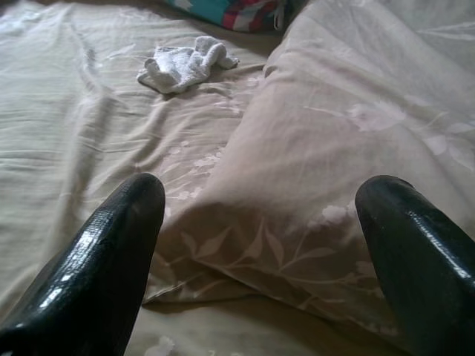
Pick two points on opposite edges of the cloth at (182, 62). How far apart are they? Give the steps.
Real size ≈ 17.8 cm
Opposite edges: (142, 83), (222, 43)
Size in the image = √((222 − 142)² + (83 − 43)²) = 89 px
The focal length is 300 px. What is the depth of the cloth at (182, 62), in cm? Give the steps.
Distance = focal length × real size / size in the image = 300 × 17.8 / 89 = 60.0 cm
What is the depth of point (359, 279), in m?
0.222
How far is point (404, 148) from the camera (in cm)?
26.9
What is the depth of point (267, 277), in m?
0.266
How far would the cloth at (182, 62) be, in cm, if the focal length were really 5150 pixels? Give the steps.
Distance = focal length × real size / size in the image = 5150 × 17.8 / 89 = 1030.0 cm
